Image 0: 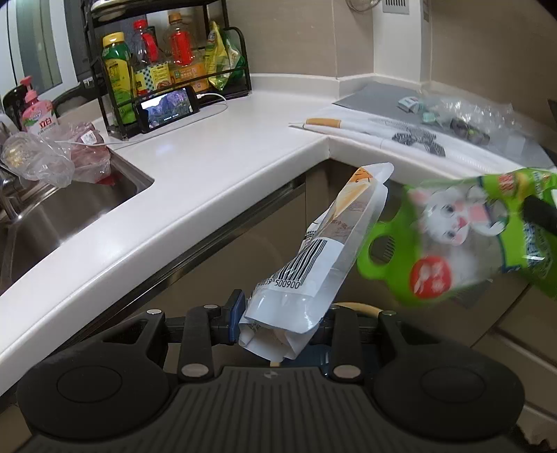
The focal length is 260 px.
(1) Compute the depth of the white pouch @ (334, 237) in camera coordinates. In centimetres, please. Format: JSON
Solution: {"estimate_cm": 12.5}
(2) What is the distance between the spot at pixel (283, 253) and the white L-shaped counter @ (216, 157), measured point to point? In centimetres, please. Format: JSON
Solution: {"estimate_cm": 18.9}
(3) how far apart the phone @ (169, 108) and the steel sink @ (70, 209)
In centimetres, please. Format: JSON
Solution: {"estimate_cm": 33.8}
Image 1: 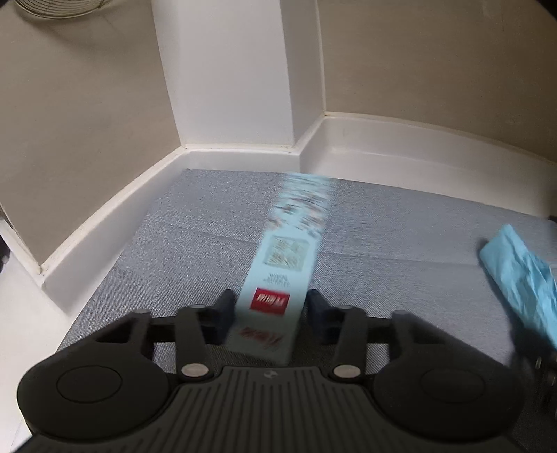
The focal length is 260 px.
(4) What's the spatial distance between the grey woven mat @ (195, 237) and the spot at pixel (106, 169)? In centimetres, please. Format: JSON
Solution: {"estimate_cm": 11.5}
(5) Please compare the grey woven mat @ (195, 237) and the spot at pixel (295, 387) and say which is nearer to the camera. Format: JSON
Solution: {"estimate": "spot at pixel (295, 387)"}
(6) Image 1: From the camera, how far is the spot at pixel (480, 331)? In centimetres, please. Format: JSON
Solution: {"estimate_cm": 13.8}
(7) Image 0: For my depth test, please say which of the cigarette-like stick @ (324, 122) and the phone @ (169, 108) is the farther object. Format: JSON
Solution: {"estimate": "phone"}
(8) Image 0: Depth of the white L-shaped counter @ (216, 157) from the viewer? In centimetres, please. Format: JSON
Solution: {"estimate_cm": 35.4}
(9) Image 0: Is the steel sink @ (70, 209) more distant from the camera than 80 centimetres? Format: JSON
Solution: {"estimate": false}
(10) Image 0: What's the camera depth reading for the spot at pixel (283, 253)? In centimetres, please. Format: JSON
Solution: {"estimate_cm": 43.1}
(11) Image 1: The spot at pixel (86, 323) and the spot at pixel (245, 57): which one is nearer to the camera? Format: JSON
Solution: {"estimate": "spot at pixel (86, 323)"}
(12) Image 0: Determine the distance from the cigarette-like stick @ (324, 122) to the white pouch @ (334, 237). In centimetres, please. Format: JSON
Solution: {"estimate_cm": 31.6}
